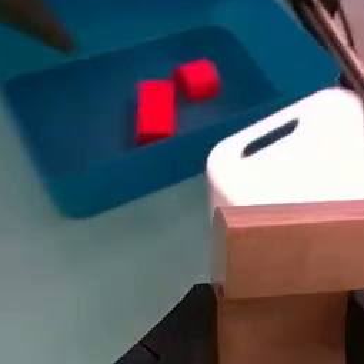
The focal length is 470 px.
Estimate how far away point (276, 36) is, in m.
0.434
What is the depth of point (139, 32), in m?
0.454
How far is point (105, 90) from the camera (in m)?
0.422
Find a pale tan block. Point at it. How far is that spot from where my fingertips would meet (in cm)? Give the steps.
Where the fingertips would meet: pixel (290, 312), depth ≈ 10.9 cm
Pale tan block: pixel (290, 286), depth ≈ 9.4 cm
Forward = object depth − fingertip depth = 9.4 − 10.9 = -1.5 cm
Right of the fingertips ≈ -0.1 cm
Down from the fingertips ≈ -0.8 cm
Distance = √(forward² + right² + down²) = √((-1.5)² + (-0.1)² + (-0.8)²) = 1.7 cm
